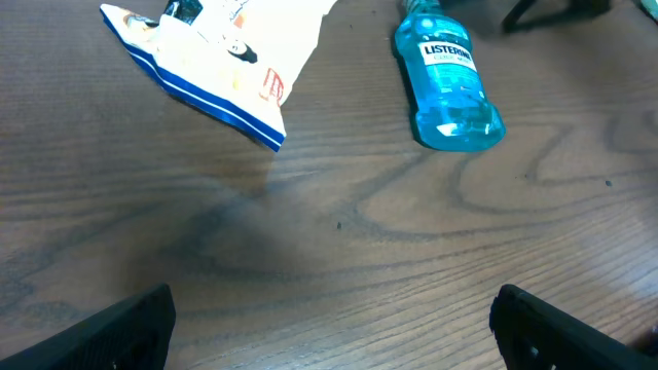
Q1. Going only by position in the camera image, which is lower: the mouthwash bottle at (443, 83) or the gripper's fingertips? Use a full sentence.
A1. The gripper's fingertips are lower in the camera image.

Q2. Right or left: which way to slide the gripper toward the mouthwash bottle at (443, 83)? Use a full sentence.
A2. Measured against the claw, the mouthwash bottle at (443, 83) lies right.

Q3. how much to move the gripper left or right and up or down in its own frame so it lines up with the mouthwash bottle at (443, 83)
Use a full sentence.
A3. The sideways and vertical offset from the gripper's axis to the mouthwash bottle at (443, 83) is 9.1 cm to the right and 2.8 cm up.

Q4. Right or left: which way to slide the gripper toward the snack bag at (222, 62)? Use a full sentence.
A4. Measured against the claw, the snack bag at (222, 62) lies left.

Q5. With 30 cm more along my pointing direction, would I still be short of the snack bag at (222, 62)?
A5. No.

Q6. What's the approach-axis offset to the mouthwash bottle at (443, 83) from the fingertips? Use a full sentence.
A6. To be level with the mouthwash bottle at (443, 83), the gripper must still advance 21.0 cm.

